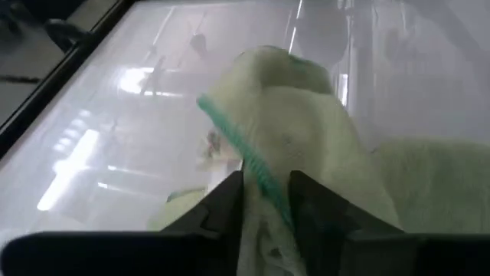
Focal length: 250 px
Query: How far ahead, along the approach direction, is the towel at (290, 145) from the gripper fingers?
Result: 1.1 cm
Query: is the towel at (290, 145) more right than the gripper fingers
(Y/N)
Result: Y
